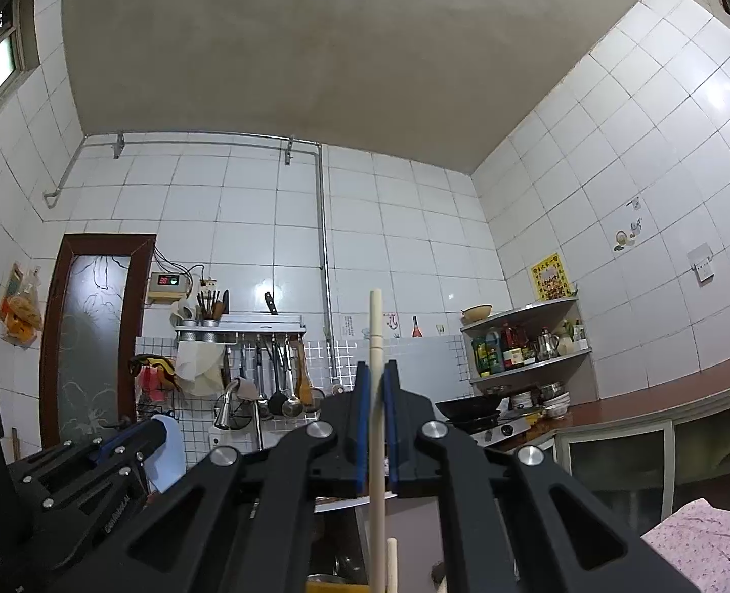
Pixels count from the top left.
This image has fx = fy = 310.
- depth reading for the spot at pixel (466,100): 169 centimeters
- distance camera to the spot at pixel (260,97): 150 centimeters
- distance from camera to the spot at pixel (428,464): 7 centimeters
